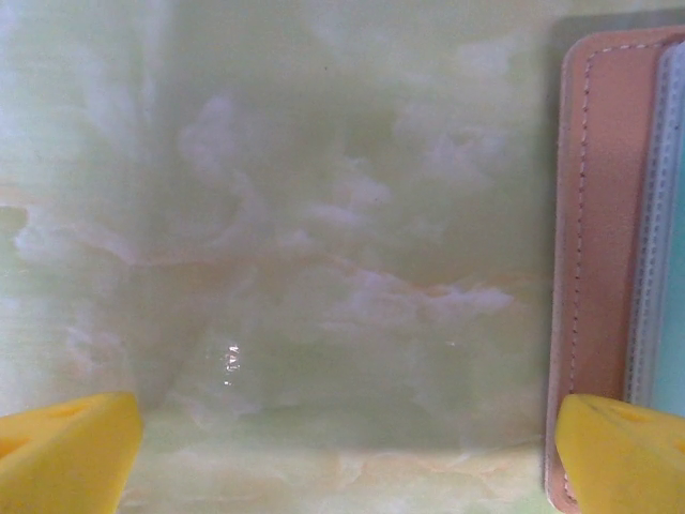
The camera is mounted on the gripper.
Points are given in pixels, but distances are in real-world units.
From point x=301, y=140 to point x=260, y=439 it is 69mm.
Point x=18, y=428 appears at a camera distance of 71mm.
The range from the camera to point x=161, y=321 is 92mm.
